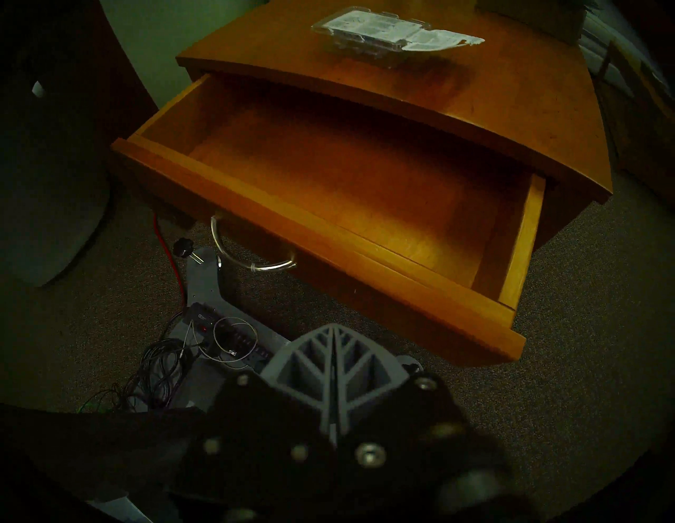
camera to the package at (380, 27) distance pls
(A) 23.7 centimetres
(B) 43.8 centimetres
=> A
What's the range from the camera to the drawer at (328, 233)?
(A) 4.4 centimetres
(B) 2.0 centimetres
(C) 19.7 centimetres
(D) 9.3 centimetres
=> C
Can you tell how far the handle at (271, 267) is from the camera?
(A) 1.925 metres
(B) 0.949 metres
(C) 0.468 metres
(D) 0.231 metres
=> D
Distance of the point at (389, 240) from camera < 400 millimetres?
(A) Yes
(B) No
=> A
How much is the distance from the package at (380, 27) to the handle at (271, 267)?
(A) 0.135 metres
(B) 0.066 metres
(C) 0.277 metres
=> C
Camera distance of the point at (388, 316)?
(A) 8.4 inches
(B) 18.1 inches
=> A
